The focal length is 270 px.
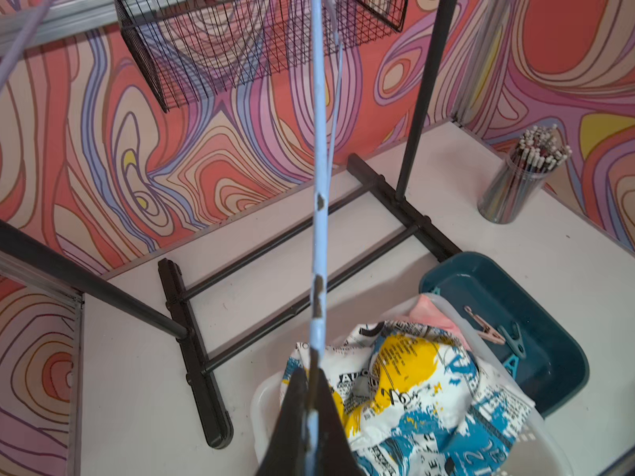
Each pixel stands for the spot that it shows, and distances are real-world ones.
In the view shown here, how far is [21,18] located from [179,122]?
225 mm

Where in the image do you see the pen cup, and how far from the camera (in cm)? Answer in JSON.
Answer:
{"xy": [516, 185], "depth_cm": 55.4}

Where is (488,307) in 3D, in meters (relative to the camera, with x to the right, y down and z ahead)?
(0.328, 0.125, 0.531)

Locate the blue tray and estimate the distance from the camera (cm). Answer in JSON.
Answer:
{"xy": [479, 280], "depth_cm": 54.7}

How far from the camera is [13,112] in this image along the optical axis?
384 mm

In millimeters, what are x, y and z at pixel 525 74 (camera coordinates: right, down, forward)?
(504, -373, 668)

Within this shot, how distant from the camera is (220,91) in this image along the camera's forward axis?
1.677 ft

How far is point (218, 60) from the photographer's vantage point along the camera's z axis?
473 millimetres

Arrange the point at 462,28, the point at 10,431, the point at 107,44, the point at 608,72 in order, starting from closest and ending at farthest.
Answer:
the point at 107,44 < the point at 10,431 < the point at 608,72 < the point at 462,28

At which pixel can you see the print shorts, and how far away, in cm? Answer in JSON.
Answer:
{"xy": [409, 396], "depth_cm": 31.9}

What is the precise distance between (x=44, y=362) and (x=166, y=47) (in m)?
0.621

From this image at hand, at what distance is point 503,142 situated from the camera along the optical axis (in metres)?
0.786

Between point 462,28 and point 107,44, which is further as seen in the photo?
point 462,28

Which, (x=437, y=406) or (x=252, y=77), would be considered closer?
(x=437, y=406)

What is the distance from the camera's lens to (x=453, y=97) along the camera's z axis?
32.30 inches

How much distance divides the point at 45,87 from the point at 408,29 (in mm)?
699

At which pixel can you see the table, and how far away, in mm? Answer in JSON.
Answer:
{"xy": [137, 371], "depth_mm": 517}

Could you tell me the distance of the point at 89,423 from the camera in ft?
1.562

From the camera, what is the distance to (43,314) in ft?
1.824

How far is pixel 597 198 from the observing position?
0.639 m

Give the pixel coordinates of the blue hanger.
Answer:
[320,230]

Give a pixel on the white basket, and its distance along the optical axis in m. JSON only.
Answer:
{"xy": [265, 400], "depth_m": 0.392}

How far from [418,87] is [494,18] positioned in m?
0.208
